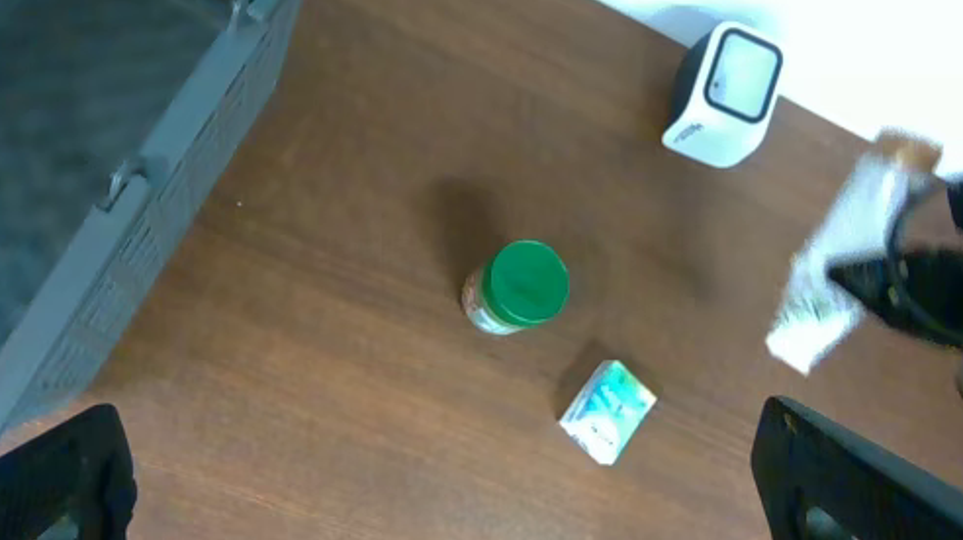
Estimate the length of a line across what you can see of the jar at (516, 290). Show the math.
Physical span ~ 6.3 cm
Edges: (491, 260), (543, 322)
Span in pixels = sqrt((543 - 491)**2 + (322 - 260)**2) = 81 px
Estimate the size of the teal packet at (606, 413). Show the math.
Physical span ~ 7.6 cm
Edges: (582, 446), (635, 375)
Span in pixels = sqrt((635 - 582)**2 + (446 - 375)**2) = 89 px
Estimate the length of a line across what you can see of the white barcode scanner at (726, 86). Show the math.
Physical span ~ 14.2 cm
Edges: (704, 161), (744, 26)
Span in pixels = sqrt((744 - 704)**2 + (161 - 26)**2) = 141 px
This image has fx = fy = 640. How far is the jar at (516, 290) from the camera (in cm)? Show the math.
Distance = focal length * physical span / span in pixels = 640 * 6.3 / 81 = 49.8 cm
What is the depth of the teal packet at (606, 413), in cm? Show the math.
Distance = focal length * physical span / span in pixels = 640 * 7.6 / 89 = 54.7 cm
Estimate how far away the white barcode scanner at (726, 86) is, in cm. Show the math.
Distance = focal length * physical span / span in pixels = 640 * 14.2 / 141 = 64.5 cm
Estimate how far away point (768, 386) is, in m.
0.63
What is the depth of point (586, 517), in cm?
54.0
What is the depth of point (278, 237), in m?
0.55
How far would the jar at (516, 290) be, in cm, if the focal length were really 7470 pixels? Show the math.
Distance = focal length * physical span / span in pixels = 7470 * 6.3 / 81 = 581.0 cm
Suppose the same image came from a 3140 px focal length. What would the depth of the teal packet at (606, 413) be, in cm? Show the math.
Distance = focal length * physical span / span in pixels = 3140 * 7.6 / 89 = 268.1 cm
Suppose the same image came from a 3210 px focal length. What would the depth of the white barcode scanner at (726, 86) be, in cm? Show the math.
Distance = focal length * physical span / span in pixels = 3210 * 14.2 / 141 = 323.3 cm
